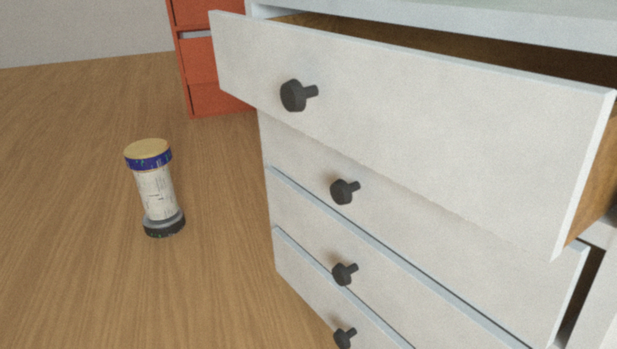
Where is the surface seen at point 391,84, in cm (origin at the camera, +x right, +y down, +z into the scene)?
(5.5, -5.9, 26.2)

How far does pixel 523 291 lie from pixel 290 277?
0.418 meters

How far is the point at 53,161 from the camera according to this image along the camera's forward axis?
3.824 ft

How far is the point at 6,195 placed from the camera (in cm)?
100.4

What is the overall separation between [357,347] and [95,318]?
1.408ft

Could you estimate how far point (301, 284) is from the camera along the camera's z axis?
628 mm

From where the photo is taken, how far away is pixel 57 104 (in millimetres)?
1620

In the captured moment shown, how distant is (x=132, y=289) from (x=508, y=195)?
0.670 m

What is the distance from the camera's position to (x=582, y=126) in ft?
0.580

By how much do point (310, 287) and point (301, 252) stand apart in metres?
0.055

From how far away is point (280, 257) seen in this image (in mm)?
663

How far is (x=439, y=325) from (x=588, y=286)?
0.132m

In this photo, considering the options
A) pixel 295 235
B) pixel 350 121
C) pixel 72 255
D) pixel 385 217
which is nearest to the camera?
pixel 350 121

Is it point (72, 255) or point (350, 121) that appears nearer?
point (350, 121)

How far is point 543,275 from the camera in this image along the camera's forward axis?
0.896ft

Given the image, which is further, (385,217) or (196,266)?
(196,266)

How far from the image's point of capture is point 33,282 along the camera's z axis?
28.73 inches

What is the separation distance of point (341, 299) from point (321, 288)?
0.046m

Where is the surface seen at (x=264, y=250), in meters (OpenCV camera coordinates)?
(-0.086, 0.149, 0.778)

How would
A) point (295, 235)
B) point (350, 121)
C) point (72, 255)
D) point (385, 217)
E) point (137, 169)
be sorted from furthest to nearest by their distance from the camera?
point (72, 255), point (137, 169), point (295, 235), point (385, 217), point (350, 121)

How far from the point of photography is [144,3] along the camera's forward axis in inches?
88.94

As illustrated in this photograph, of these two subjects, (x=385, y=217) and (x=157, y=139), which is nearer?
(x=385, y=217)

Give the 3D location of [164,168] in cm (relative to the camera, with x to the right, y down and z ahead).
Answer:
(-28.2, -1.2, 77.8)
